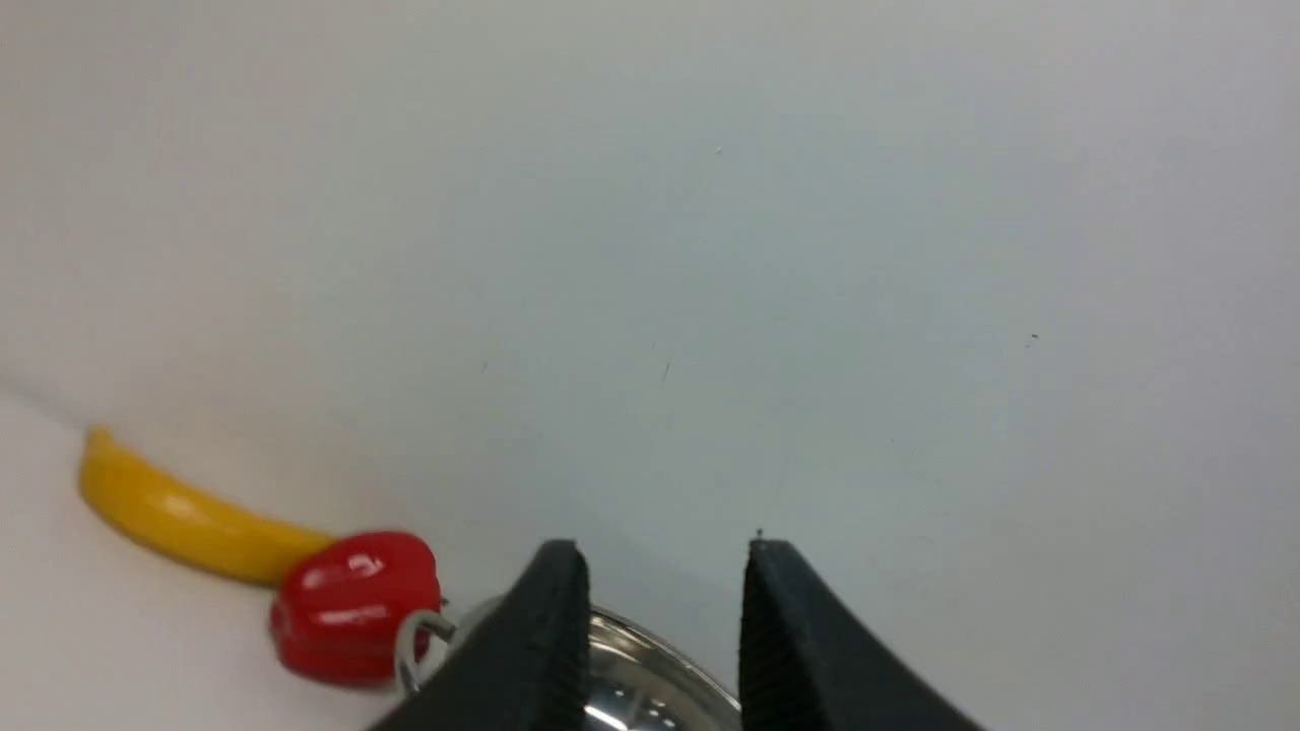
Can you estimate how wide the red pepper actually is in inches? 3.4 inches
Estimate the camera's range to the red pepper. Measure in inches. 18.9 inches
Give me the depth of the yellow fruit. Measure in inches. 18.9 inches
